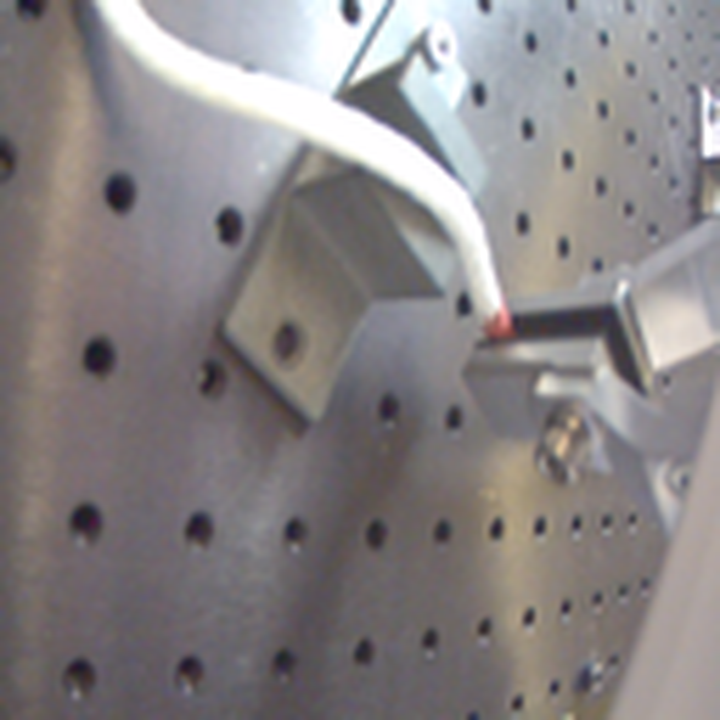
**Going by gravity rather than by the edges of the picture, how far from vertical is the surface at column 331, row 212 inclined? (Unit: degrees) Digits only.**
2

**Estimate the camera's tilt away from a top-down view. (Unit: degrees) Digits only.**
38

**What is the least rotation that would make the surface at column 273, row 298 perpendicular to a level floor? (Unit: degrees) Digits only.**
89

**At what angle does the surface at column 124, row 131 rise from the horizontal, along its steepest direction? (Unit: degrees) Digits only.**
0

